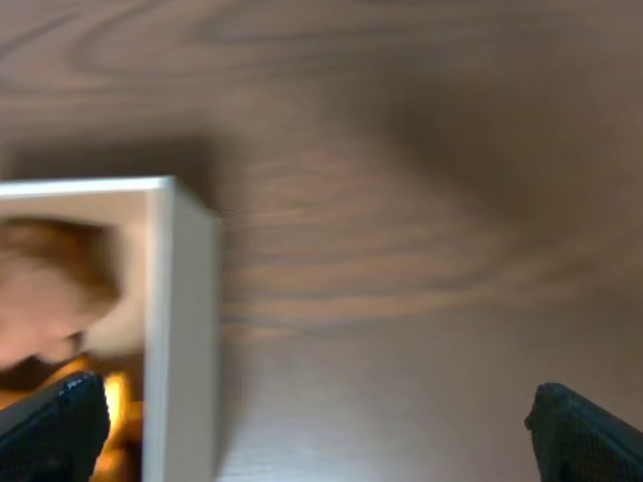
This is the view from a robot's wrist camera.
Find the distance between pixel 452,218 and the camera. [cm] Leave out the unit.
34.9
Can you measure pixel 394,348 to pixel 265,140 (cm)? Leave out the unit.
17.8
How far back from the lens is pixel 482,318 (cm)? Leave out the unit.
33.4
